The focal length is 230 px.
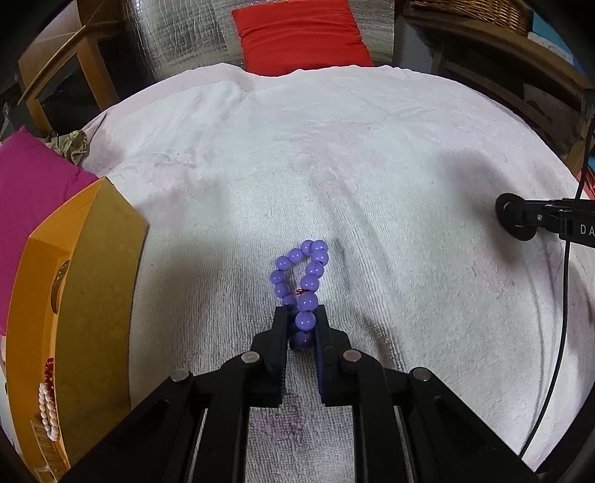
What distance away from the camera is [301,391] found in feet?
0.33

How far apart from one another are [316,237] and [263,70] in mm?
632

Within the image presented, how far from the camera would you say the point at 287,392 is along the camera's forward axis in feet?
0.33

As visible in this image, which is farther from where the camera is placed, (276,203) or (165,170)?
(165,170)

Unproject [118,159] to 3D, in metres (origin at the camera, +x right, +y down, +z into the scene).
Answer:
(-0.392, -0.210, 0.352)

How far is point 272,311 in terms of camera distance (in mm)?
126

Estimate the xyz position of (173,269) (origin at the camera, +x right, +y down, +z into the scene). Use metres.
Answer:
(-0.090, 0.010, 0.148)

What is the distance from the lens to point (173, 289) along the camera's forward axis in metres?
0.14

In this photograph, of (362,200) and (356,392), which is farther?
(362,200)

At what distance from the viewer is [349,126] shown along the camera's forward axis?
21.1cm

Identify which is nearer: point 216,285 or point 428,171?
point 216,285

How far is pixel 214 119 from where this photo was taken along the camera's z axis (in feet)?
0.94

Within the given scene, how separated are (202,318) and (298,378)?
0.07 metres

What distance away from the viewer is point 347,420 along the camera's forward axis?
89mm

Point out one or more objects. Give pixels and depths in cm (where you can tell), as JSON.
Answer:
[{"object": "orange box", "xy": [86, 297]}, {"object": "white towel", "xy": [335, 148], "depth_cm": 19.0}]

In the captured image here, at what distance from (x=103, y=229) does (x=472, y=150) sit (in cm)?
35.3

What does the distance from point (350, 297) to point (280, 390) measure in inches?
2.78

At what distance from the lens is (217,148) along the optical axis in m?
0.22
